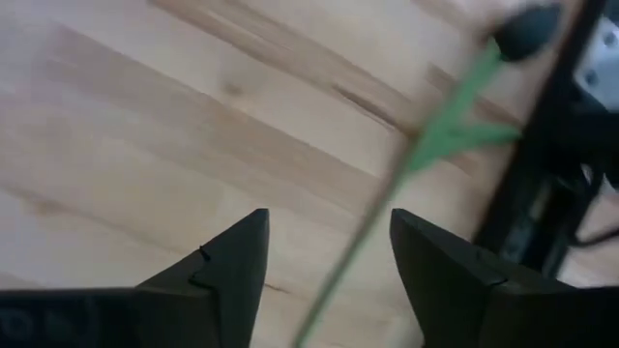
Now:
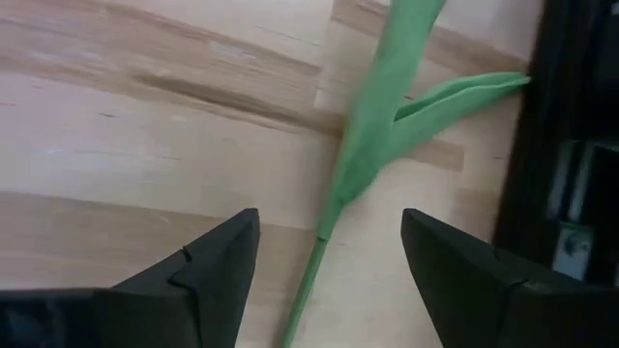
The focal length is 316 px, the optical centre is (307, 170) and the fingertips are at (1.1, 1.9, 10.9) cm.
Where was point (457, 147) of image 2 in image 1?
[474, 162]
